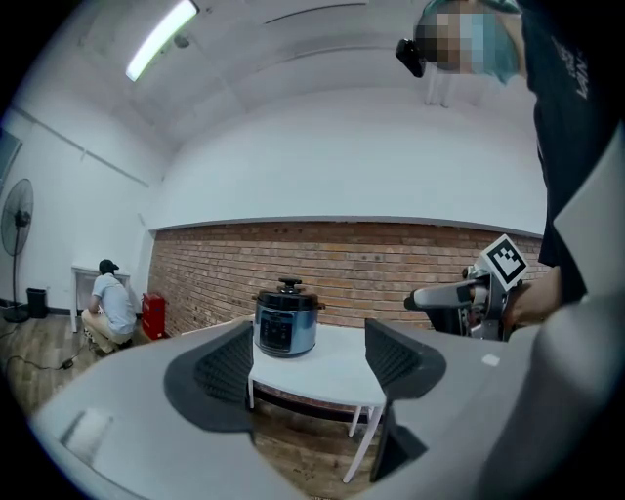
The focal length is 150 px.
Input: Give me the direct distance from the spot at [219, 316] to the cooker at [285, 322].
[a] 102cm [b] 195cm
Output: a
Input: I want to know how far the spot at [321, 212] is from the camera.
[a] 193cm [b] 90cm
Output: b
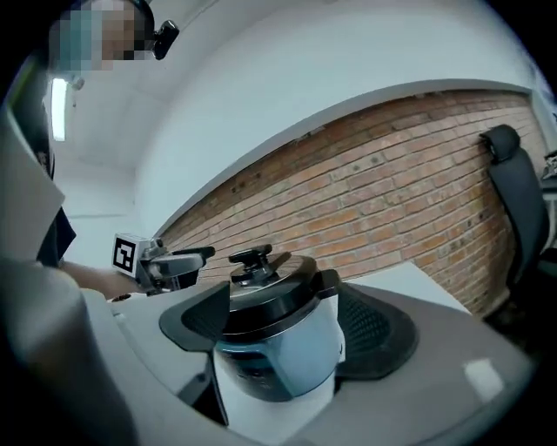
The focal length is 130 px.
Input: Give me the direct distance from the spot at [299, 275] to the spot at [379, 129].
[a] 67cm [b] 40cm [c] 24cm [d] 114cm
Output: a
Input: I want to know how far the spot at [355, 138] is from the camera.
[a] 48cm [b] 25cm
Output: a
